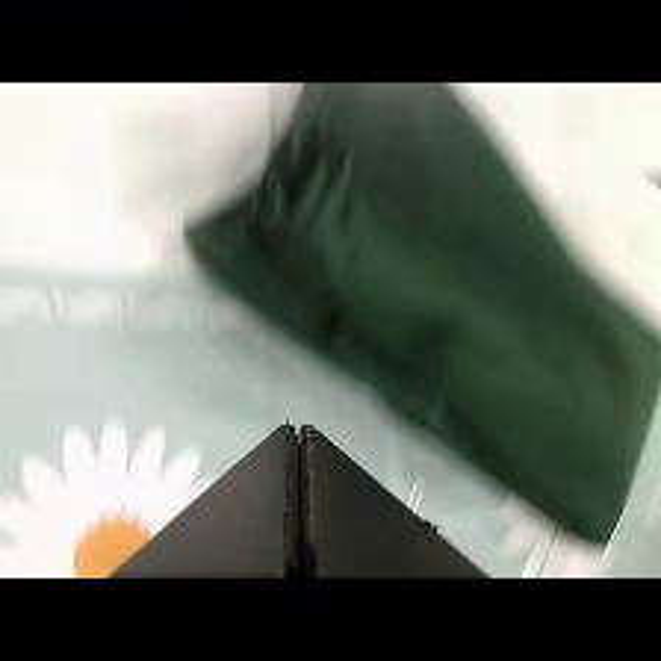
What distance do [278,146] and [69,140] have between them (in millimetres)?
110

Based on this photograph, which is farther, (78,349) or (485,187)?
(485,187)

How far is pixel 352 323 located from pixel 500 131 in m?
0.179

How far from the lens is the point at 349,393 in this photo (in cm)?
40.5

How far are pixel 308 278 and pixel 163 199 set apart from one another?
3.41 inches

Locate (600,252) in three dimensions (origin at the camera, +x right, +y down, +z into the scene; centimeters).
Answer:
(21.3, -6.5, 51.6)

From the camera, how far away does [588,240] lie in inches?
20.06

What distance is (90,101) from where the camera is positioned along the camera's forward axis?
1.096ft

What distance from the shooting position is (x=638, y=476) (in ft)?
1.732

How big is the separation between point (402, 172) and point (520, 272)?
112 millimetres

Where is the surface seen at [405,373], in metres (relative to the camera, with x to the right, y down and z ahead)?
(0.057, 0.018, 0.412)

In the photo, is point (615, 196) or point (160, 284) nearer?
point (160, 284)

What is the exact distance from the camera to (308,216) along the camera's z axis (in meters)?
0.384

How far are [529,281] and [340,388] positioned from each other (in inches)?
6.41

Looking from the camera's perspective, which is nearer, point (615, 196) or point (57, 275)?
point (57, 275)

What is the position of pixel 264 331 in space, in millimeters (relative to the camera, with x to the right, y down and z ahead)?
(-23, -5, 379)

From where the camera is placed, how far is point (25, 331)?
31.9 centimetres

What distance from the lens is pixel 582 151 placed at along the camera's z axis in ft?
1.668

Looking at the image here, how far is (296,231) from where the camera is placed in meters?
0.381

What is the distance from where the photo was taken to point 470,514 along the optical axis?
445mm

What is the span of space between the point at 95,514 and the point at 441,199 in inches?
10.68
